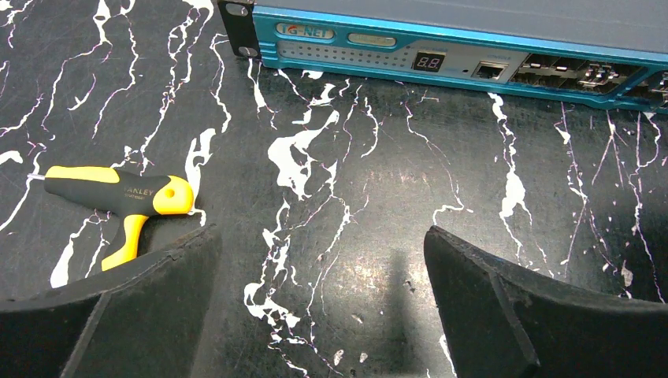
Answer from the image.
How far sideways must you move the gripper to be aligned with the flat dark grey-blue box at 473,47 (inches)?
Centering the tool tip on the flat dark grey-blue box at 473,47 calls for a sideways translation of 3.1 in right.
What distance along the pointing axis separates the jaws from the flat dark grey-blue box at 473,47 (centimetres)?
In the pointing direction, the distance still to close between the jaws and the flat dark grey-blue box at 473,47 is 9.2 cm.
